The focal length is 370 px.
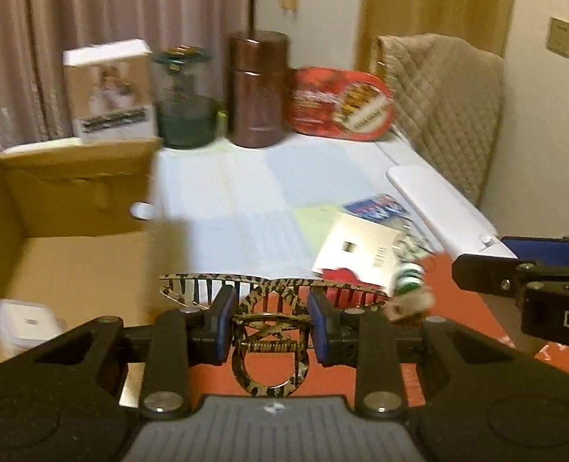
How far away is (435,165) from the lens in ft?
2.95

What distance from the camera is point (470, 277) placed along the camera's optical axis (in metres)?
0.18

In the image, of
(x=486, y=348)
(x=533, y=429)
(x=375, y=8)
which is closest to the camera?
(x=533, y=429)

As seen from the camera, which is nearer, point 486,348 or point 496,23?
point 486,348

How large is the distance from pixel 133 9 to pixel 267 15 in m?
0.53

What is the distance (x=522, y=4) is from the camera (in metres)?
0.73

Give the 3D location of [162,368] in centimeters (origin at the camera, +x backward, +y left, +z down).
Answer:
(-7.3, 2.6, 3.0)

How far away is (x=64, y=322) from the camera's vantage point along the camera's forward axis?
0.33m

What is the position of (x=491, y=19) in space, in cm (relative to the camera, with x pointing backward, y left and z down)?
(-77.3, -56.5, -55.4)

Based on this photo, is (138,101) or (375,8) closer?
(138,101)

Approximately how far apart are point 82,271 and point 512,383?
43.7 centimetres

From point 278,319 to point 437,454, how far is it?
0.270 feet

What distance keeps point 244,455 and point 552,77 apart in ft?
3.52

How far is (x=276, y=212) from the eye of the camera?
512 mm

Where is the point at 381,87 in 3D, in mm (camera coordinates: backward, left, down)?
(-643, -183, -264)

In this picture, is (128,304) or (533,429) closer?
(533,429)

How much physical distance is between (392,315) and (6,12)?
1.61 meters

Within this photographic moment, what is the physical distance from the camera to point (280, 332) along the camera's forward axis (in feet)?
0.41

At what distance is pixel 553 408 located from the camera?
0.05 m

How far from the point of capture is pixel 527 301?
120 millimetres

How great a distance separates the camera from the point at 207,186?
54.7cm

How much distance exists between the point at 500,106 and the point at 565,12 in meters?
0.34

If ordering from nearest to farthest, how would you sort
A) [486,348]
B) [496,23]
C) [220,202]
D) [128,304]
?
1. [486,348]
2. [128,304]
3. [220,202]
4. [496,23]
